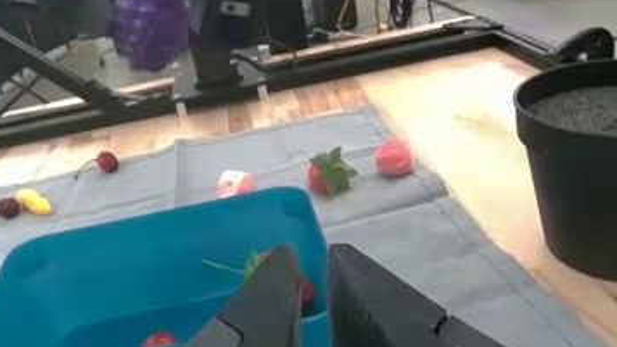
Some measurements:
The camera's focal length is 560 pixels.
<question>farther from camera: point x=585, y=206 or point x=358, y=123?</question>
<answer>Point x=358, y=123 is the more distant one.</answer>
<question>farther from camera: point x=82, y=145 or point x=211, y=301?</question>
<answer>Point x=82, y=145 is the more distant one.</answer>
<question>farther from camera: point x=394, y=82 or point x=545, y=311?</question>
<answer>Point x=394, y=82 is the more distant one.</answer>
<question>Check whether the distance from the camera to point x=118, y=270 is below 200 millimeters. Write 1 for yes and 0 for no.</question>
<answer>0</answer>
